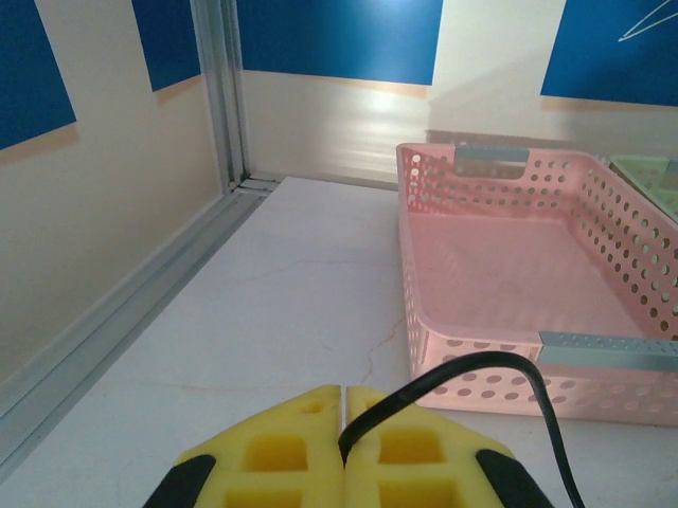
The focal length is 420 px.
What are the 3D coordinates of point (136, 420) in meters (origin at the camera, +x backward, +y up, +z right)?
(-0.265, -0.108, -0.131)

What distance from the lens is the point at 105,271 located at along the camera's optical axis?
0.42 m

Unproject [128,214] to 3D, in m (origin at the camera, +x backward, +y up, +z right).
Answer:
(-0.442, 0.042, -0.225)

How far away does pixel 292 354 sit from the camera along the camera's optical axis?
314 millimetres

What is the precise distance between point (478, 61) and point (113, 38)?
1.245 ft

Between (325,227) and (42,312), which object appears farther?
(325,227)

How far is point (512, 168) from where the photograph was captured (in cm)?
45.5

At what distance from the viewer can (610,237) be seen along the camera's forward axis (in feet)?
1.29

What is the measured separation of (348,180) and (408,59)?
179mm

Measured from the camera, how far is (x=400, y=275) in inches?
15.57

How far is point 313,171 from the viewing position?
607mm

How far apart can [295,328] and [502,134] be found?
358 mm

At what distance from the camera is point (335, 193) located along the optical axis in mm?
538

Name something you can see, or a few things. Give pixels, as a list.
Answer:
- dark cable (463, 363)

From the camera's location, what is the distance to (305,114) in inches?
22.16

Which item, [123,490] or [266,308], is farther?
[266,308]

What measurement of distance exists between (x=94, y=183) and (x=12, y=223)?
3.41 inches

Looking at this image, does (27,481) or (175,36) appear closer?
(27,481)
